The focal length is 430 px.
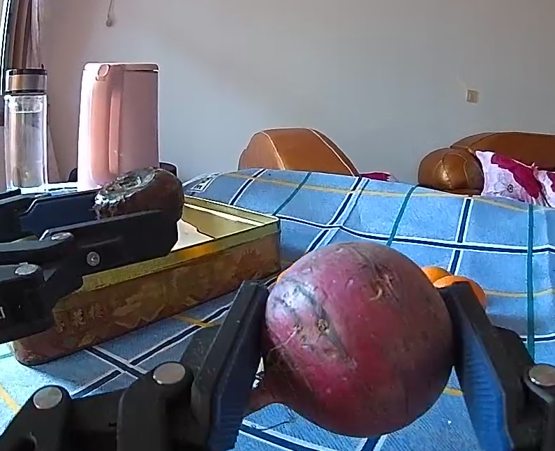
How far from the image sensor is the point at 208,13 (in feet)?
8.007

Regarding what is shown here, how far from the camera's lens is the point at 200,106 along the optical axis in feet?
8.568

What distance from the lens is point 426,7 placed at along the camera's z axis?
2.552 m

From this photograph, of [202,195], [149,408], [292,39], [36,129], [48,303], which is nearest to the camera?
[149,408]

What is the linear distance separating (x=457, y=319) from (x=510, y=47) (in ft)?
11.044

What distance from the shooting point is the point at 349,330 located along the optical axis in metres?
0.090

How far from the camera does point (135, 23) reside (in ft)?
7.889

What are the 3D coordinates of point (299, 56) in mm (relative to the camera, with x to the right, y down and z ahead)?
(121, -1071, 2580)

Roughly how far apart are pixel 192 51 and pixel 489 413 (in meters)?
2.739

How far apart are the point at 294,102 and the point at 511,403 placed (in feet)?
8.940

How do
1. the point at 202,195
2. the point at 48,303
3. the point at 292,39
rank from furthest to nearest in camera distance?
1. the point at 292,39
2. the point at 202,195
3. the point at 48,303

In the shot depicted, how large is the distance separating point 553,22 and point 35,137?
3.633 meters

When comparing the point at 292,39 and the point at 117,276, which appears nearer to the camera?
the point at 117,276

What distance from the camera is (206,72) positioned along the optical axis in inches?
100.52

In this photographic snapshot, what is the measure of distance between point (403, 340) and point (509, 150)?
9.829ft

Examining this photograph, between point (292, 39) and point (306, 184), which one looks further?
point (292, 39)

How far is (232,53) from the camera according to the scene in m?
2.536

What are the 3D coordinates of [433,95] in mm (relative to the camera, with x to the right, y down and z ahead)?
(1066, -893, 2731)

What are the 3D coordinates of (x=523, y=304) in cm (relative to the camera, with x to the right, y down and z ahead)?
(21.0, 7.4, 32.5)

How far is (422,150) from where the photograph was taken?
282.6 centimetres

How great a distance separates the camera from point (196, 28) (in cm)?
246.1

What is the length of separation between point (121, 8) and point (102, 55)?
0.321 m

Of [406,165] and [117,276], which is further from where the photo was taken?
[406,165]
